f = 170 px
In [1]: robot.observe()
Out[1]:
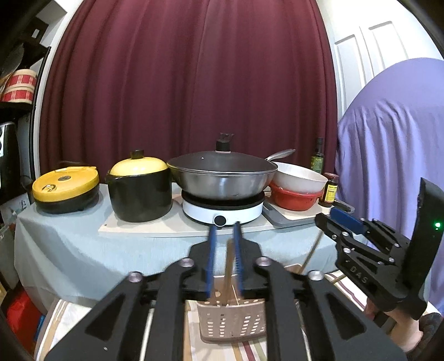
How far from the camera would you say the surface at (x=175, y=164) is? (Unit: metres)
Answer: 0.428 m
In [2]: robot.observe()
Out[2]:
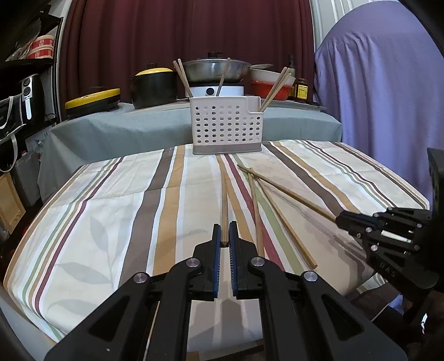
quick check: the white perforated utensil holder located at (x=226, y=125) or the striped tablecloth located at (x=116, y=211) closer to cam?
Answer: the striped tablecloth
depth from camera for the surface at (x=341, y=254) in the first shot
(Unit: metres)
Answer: 0.111 m
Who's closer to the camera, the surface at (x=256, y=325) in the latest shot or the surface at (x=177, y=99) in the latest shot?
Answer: the surface at (x=256, y=325) in the latest shot
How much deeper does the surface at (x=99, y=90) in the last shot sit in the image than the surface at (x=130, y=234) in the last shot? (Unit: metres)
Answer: 0.556 m
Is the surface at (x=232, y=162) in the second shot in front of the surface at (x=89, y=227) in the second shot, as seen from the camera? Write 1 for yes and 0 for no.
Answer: 0
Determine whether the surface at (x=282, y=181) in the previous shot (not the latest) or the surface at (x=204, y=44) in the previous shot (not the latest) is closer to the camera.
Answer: the surface at (x=282, y=181) in the previous shot (not the latest)
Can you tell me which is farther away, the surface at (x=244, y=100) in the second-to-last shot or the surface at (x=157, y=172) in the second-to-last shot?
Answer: the surface at (x=244, y=100) in the second-to-last shot
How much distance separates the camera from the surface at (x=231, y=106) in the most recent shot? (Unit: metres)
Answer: 0.372 m
